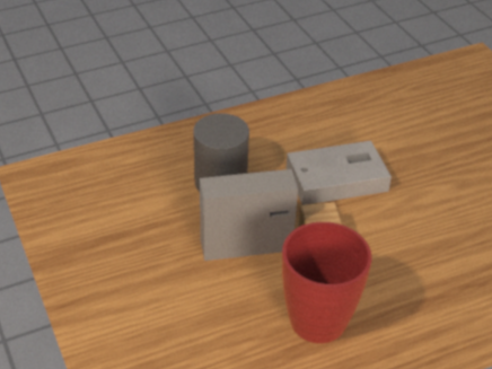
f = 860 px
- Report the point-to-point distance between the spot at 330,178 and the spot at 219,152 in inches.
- 4.8 inches
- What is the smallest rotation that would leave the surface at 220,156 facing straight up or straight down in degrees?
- 90 deg
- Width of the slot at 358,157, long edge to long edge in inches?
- 0.5 inches
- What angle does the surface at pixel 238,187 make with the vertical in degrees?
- 90 deg
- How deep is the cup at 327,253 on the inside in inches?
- 3.2 inches
